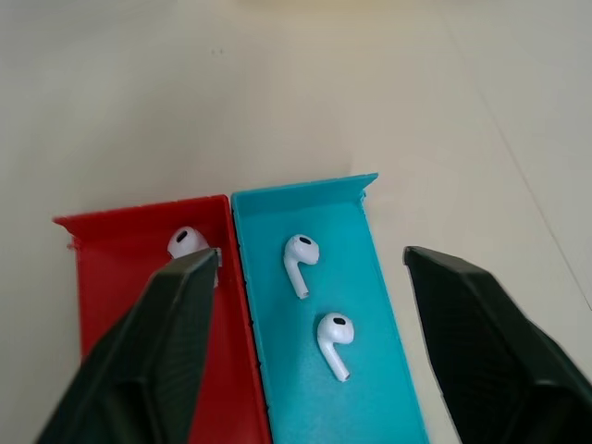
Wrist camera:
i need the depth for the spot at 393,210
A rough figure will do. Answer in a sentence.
The depth of the spot at 393,210 is 23cm.
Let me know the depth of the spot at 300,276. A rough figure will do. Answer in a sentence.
The camera is separated from the spot at 300,276 by 19cm.
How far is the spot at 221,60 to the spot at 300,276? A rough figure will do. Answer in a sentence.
The straight-line distance between the spot at 221,60 and the spot at 300,276 is 15cm.
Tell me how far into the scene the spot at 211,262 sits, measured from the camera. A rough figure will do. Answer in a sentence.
The camera sees the spot at 211,262 at a depth of 9cm.
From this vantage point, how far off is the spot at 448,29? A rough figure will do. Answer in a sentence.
The camera sees the spot at 448,29 at a depth of 29cm.
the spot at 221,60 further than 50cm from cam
No.
